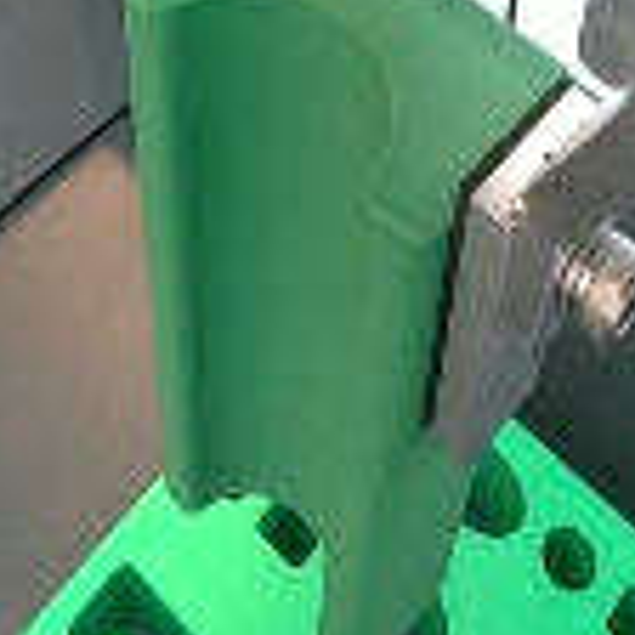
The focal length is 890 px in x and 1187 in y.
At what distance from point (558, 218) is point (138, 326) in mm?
446

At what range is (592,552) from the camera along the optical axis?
42.2 cm

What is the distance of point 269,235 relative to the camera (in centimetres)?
15.2

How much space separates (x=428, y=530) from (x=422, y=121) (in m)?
0.067

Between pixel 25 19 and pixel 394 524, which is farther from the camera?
pixel 25 19

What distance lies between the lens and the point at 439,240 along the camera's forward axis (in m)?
0.105

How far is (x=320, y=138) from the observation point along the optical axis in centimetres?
13.8

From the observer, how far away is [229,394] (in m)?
0.175

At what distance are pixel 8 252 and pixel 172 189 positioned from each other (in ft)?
1.434

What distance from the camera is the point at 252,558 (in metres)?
0.406

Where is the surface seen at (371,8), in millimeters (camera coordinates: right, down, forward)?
(7, -32, 128)

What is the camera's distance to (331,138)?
5.39 inches

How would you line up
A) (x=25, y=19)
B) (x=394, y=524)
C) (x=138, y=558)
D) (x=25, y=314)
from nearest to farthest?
(x=394, y=524), (x=138, y=558), (x=25, y=314), (x=25, y=19)

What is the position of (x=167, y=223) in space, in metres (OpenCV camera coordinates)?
(-0.025, -0.012, 0.150)

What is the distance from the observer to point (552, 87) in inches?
4.78

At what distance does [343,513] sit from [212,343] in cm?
4.2

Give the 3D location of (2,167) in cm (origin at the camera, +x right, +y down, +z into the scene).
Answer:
(-20.0, -7.1, 56.1)

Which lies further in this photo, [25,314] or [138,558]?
[25,314]

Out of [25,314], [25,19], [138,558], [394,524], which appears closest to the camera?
[394,524]

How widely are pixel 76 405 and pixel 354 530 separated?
0.384 m

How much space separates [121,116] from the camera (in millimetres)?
611

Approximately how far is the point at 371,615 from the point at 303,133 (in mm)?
66
